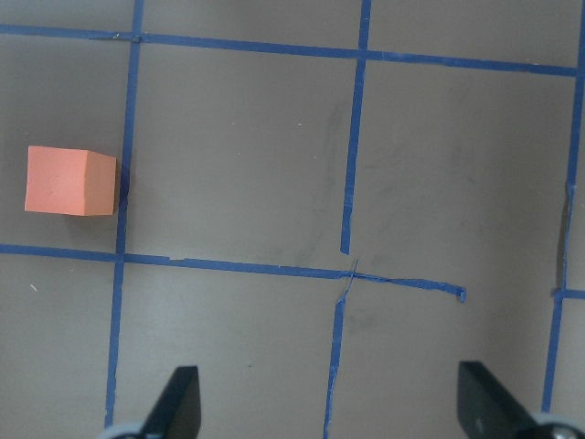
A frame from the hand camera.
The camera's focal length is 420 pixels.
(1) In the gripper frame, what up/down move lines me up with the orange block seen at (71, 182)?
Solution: It's 2.7 in up.
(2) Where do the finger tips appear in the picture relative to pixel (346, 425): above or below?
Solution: In the picture, the finger tips are above pixel (346, 425).
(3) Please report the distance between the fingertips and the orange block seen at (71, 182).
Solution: Close to 13.3 in.
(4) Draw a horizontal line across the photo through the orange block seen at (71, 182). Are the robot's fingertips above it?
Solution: No.
